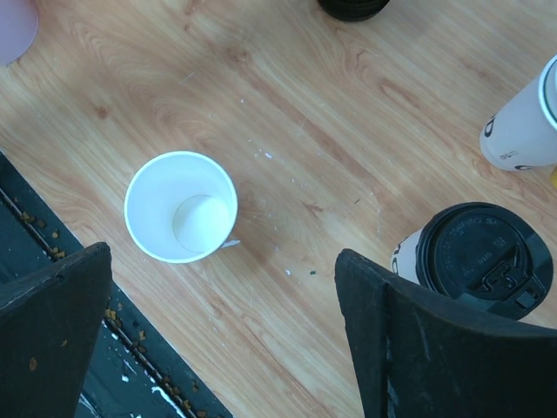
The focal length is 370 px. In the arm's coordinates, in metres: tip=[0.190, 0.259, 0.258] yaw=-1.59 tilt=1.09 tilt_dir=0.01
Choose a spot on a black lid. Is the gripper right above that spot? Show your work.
Black lid: at (486, 265)
Where the gripper would land: (247, 273)
Gap right in the image ≈ 0.172 m
Gap up in the image ≈ 0.001 m
Image right, in the arm's axes = (cos(yaw), sin(yaw)) = (cos(-1.59), sin(-1.59)) = (-0.019, -1.000)
Image up, in the arm's axes = (-sin(yaw), cos(yaw)) = (1.000, -0.019)
Move = gap right * image right + gap up * image up = 0.172 * (-0.019, -1.000) + 0.001 * (1.000, -0.019) = (-0.002, -0.172) m
Target = tip + move = (0.190, 0.259) + (-0.002, -0.172) = (0.188, 0.087) m
Length of the move = sqrt((-0.002)^2 + (-0.172)^2) = 0.172 m
Lined up (within 0.02 m)? 0.172 >= 0.02, so no
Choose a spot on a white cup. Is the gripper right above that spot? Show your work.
White cup: at (180, 209)
Where the gripper would land: (247, 273)
Gap right in the image ≈ -0.070 m
Gap up in the image ≈ 0.067 m
Image right, in the arm's axes = (cos(yaw), sin(yaw)) = (cos(-1.59), sin(-1.59)) = (-0.019, -1.000)
Image up, in the arm's axes = (-sin(yaw), cos(yaw)) = (1.000, -0.019)
Move = gap right * image right + gap up * image up = -0.070 * (-0.019, -1.000) + 0.067 * (1.000, -0.019) = (0.068, 0.069) m
Target = tip + move = (0.190, 0.259) + (0.068, 0.069) = (0.258, 0.328) m
Length of the move = sqrt(0.068^2 + 0.069^2) = 0.097 m
Lined up (within 0.02 m)? 0.097 >= 0.02, so no
